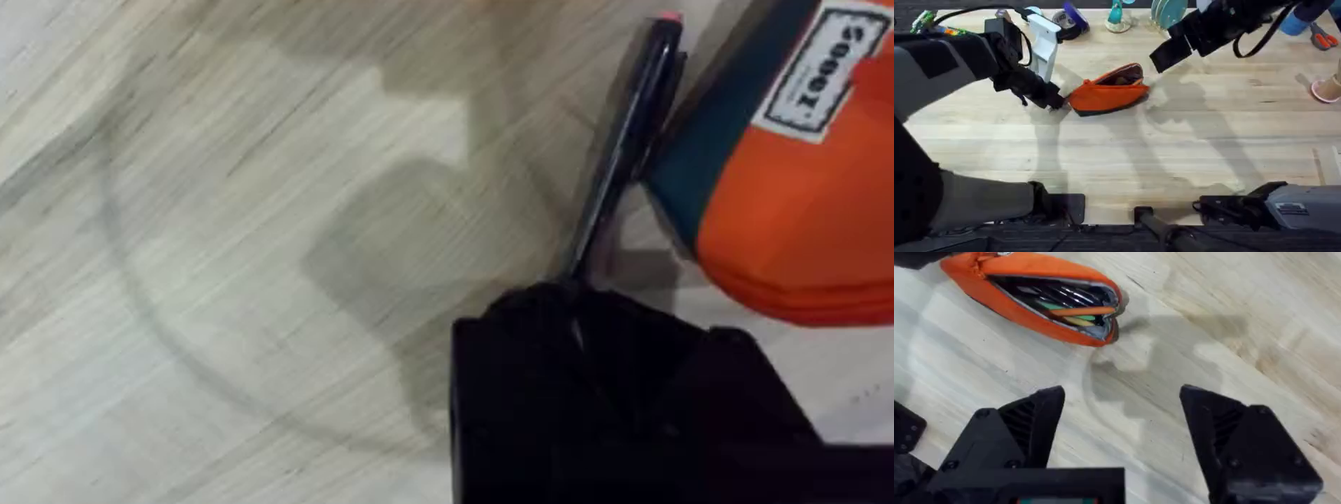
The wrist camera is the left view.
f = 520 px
**Question:** Between pixel 525,204 and the dark pen at 626,139, what's the distance? I need it in m. Roughly is fine.
**Answer:** 0.04 meters

**Question:** How far is pixel 610,170 from where the picture was taken? I need it in m. Roughly is fine.
**Answer:** 0.19 meters

**Question:** Depth check: which is nearer the camera, the dark pen at 626,139 or pixel 760,132?
**Answer:** pixel 760,132

**Question:** Find the distance between pixel 525,204 and the camera. I need it in m. Roughly is fine.
**Answer:** 0.20 meters

**Question:** Estimate how far from the lens pixel 78,159 is. I need it in m. Roughly is fine.
**Answer:** 0.19 meters

